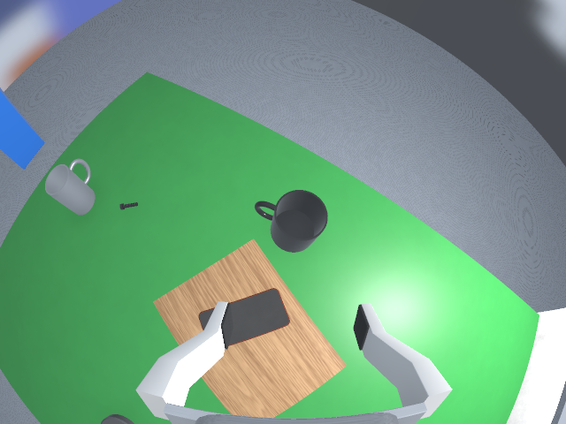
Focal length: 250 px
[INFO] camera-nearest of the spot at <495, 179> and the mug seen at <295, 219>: The mug seen at <295, 219>.
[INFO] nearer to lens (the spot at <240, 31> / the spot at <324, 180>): The spot at <324, 180>.
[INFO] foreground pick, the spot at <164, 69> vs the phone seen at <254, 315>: The phone seen at <254, 315>.
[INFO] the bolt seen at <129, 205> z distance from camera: 0.45 m.
